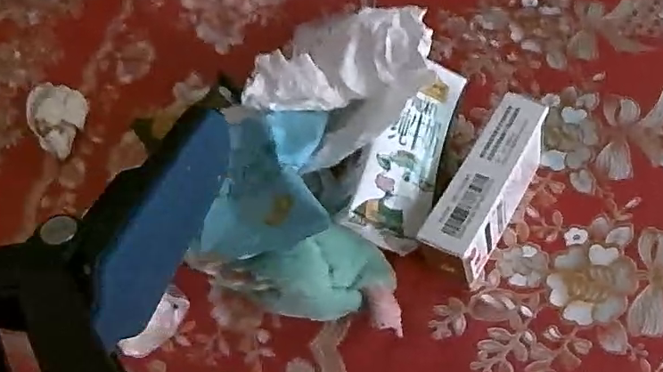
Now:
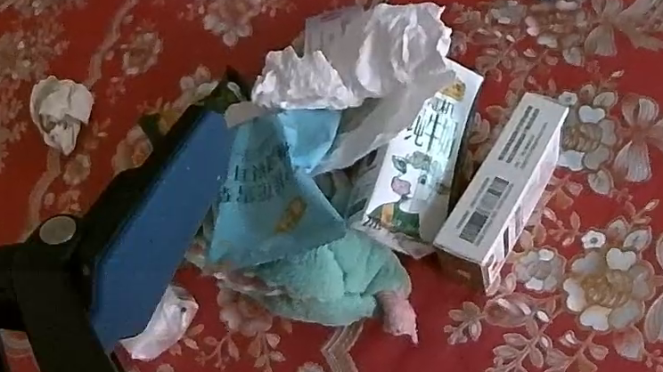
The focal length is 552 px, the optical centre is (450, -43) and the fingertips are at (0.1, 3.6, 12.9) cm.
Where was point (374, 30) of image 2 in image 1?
[359, 33]
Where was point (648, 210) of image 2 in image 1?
[630, 207]
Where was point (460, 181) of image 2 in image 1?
[443, 178]
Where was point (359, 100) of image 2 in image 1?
[345, 101]
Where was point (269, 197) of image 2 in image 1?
[258, 193]
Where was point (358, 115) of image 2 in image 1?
[344, 115]
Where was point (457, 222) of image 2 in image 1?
[439, 217]
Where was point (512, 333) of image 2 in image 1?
[496, 327]
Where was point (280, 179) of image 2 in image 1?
[268, 176]
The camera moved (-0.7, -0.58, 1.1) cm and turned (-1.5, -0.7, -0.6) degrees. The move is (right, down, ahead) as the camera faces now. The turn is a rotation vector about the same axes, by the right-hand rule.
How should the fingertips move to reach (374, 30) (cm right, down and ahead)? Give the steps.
Same point in image 1: (359, 33)
Lens distortion: small
Corrected for the turn = (359, 33) rotated by (1.5, 0.7, 0.6) degrees = (365, 17)
Shift in y = 17 - 30 = -13 px
Pixels from centre = 17 - (-43) = 60 px
Depth = (focal length × move down - pixels from centre × move ahead) / shift = (552 × (-0.58) - 60 × 1.1) / (-13) = (-320.16 - 66) / (-13) = -386.16 / (-13) = 29.7 cm
Right of the camera = (x - centre x) × depth / focal length = (374 - 450) × 29.7 / 552 = -4.1 cm
Down from the camera = (y - centre y) × depth / focal length = (30 - (-43)) × 29.7 / 552 = 3.9 cm
Offset = (right, down, depth) - fingertips = (-4.1, 3.9, 29.7) - (0.1, 3.6, 12.9) = (-4.2, 0.3, 16.8) cm
Would the fingertips close on that exact spot? no
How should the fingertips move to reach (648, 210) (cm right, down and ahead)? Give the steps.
Same point in image 1: (630, 207)
Lens distortion: too large to triangulate
Depth by eye ≈ 28.4 cm
Right of the camera ≈ 11.6 cm
Down from the camera ≈ 14.9 cm
Offset = (right, down, depth) - fingertips = (11.6, 14.9, 28.4) - (0.1, 3.6, 12.9) = (11.5, 11.3, 15.5) cm
Would the fingertips close on that exact spot? no
